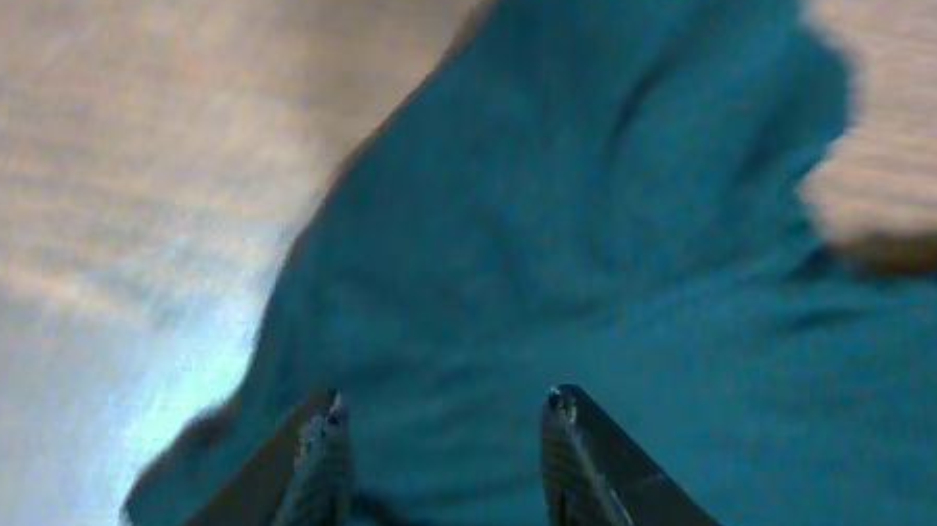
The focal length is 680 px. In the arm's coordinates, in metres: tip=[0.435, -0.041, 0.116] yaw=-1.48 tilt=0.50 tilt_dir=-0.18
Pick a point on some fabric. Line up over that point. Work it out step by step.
Fabric: pixel (560, 238)
Where the gripper would land: (386, 294)
Gap right in the image: about 0.058 m
Gap up in the image: about 0.019 m
Image right, in the arm's axes = (cos(yaw), sin(yaw)) = (cos(-1.48), sin(-1.48)) = (0.091, -0.996)
Image up, in the arm's axes = (-sin(yaw), cos(yaw)) = (0.996, 0.091)
Move = gap right * image right + gap up * image up = 0.058 * (0.091, -0.996) + 0.019 * (0.996, 0.091) = (0.024, -0.056) m
Target = tip + move = (0.435, -0.041) + (0.024, -0.056) = (0.459, -0.097) m
Distance to move = sqrt(0.024^2 + (-0.056)^2) = 0.061 m
Already lined up (within 0.02 m)? 0.061 >= 0.02, so no
